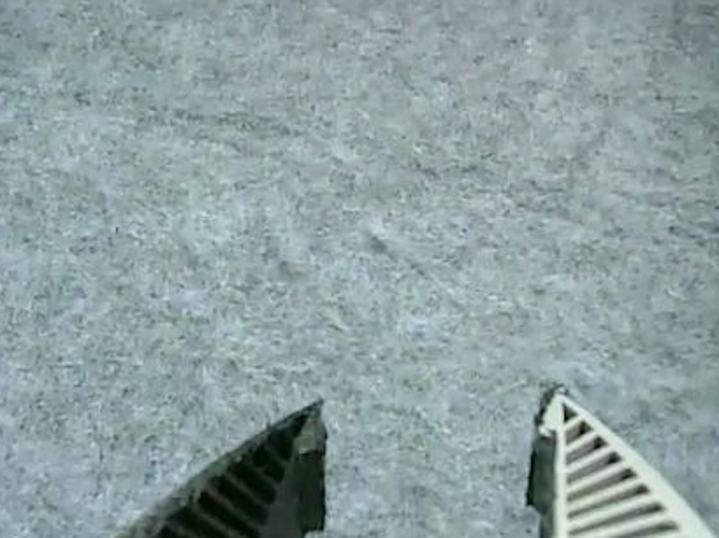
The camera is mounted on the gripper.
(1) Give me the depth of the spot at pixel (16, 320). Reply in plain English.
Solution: It's 0.210 metres away.
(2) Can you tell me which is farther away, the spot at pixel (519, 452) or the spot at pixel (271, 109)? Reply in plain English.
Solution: The spot at pixel (271, 109).
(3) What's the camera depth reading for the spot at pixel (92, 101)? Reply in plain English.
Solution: About 0.237 metres.
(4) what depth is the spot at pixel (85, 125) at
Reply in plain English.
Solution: Around 0.234 metres.
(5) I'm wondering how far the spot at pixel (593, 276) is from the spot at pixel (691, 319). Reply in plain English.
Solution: Estimated: 0.025 metres.
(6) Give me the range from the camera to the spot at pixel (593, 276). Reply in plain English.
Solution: It's 0.198 metres away.
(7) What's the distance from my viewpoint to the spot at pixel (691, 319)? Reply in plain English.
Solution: 0.191 metres, roughly.
